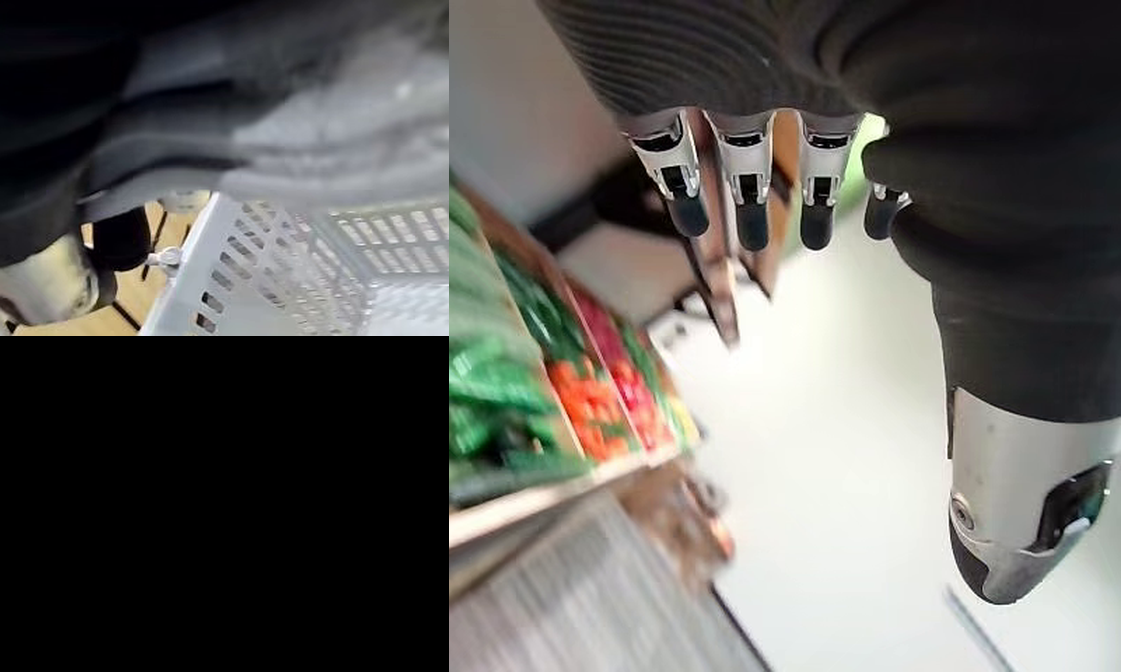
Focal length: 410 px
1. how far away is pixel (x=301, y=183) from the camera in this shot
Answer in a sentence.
The z-distance from the camera to pixel (x=301, y=183) is 2.9 inches.
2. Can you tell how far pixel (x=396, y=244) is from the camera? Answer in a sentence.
The distance from the camera to pixel (x=396, y=244) is 12.9 inches.
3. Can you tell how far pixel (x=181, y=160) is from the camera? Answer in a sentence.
Pixel (x=181, y=160) appears at a camera distance of 3.0 inches.
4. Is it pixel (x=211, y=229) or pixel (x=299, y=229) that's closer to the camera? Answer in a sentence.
Comparing pixel (x=211, y=229) and pixel (x=299, y=229), the smaller distance from the camera belongs to pixel (x=211, y=229).
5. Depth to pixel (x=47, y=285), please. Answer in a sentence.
The depth of pixel (x=47, y=285) is 3.3 inches.
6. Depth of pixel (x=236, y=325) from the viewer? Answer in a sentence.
The distance from the camera to pixel (x=236, y=325) is 10.3 inches.
